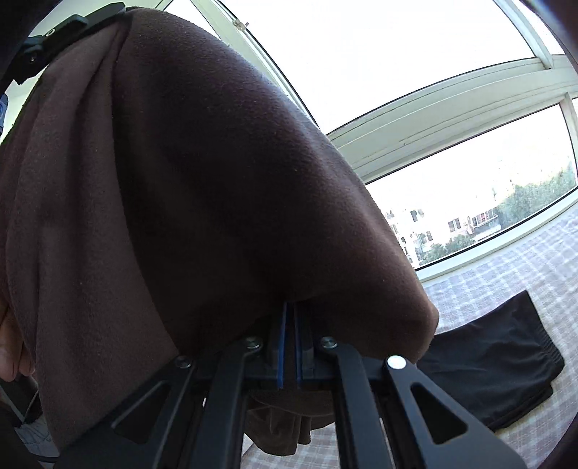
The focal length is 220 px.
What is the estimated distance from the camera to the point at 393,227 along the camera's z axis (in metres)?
0.55

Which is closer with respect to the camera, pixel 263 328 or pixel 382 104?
pixel 263 328

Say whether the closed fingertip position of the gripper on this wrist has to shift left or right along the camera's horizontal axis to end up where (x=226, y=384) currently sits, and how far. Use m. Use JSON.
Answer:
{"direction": "left", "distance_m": 0.019}

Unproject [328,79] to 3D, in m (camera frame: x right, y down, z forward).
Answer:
(0.096, -0.401, 0.442)

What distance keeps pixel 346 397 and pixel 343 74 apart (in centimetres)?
60.1

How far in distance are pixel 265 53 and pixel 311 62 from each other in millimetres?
141

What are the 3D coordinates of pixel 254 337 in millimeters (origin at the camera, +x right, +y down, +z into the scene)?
(-14, 38, 79)

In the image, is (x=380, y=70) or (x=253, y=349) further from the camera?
(x=380, y=70)

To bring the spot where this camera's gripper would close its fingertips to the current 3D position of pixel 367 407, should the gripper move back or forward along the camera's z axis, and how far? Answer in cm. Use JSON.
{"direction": "back", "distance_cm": 8.7}

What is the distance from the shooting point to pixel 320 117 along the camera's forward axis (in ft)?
1.61

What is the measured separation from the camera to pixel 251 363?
0.221 feet

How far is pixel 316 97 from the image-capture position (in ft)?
1.55

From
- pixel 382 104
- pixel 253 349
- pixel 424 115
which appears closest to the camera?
pixel 253 349

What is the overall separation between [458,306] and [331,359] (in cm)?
46.5

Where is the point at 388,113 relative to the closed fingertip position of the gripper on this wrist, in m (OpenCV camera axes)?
(0.229, -0.329, 0.285)

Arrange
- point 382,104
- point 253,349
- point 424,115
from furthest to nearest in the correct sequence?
point 382,104 → point 424,115 → point 253,349

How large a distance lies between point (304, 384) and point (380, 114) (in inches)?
21.23

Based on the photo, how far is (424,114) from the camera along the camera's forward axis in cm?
36.2

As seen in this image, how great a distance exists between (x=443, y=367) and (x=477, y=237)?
0.41 meters

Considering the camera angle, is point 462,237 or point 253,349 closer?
point 253,349

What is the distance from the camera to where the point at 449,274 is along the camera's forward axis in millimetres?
464

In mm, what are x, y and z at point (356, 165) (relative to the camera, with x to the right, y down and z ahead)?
(152, -167, 466)

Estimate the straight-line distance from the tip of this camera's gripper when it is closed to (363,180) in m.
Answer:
0.44

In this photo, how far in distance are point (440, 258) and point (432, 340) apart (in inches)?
11.68

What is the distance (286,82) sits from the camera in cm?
47.0

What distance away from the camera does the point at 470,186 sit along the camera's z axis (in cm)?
42.2

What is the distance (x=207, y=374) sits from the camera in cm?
6.1
